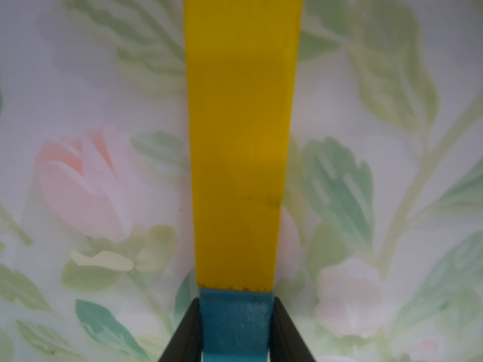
[request] What distance separates the blue end block from the camera in inches? Digits only.
[reply] 3.1
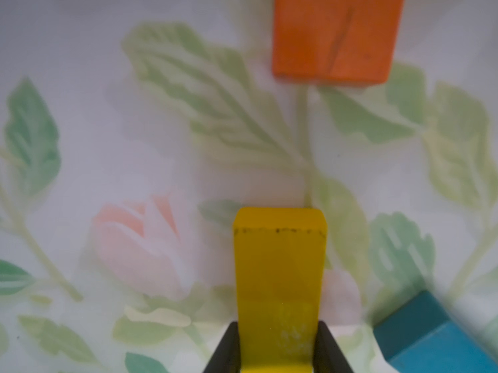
[request] What distance separates the orange block located at x=334, y=38 from the camera in inches? Digits only.
[reply] 2.1
